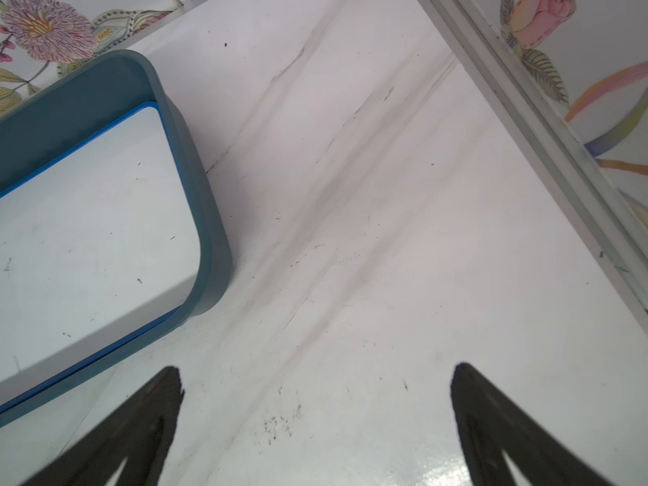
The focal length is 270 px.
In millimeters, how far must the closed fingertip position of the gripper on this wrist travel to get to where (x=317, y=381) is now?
148

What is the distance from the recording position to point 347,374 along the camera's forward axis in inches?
9.05

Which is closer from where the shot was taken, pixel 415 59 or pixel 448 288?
pixel 448 288

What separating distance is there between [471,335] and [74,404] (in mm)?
365

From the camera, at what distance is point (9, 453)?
10.06 inches

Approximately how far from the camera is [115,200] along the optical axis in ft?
0.934

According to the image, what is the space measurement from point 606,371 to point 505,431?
0.676ft

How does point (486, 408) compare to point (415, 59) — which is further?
point (415, 59)

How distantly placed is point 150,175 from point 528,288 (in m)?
0.371

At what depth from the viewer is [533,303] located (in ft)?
0.727

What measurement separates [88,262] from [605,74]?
20.50 inches

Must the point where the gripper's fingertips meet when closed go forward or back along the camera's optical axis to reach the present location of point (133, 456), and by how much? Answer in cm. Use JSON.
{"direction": "back", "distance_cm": 2.1}

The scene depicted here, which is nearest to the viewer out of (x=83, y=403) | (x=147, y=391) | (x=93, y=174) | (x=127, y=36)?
(x=147, y=391)

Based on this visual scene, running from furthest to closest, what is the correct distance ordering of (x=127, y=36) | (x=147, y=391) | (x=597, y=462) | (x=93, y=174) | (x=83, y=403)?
(x=127, y=36) → (x=93, y=174) → (x=83, y=403) → (x=597, y=462) → (x=147, y=391)

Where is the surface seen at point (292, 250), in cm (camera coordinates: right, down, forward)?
(-3.0, 0.6, 25.7)

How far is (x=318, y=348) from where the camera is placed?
237 mm

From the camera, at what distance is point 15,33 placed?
12.04 inches

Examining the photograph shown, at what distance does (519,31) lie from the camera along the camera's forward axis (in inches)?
11.83

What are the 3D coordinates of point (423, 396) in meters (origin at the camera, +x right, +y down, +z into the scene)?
(0.077, 0.111, 0.219)

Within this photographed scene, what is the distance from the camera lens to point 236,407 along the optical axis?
0.775ft

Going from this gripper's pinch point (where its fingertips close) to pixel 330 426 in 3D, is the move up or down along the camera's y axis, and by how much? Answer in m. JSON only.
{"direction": "down", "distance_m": 0.090}

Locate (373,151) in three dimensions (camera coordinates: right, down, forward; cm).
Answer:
(4.8, -8.4, 26.6)

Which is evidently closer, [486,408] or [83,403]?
[486,408]

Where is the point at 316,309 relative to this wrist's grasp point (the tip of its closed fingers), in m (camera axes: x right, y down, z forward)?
(-0.004, 0.007, 0.147)

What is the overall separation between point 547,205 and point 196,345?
0.328m

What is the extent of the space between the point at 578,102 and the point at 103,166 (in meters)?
0.505

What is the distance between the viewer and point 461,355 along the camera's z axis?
0.726 ft
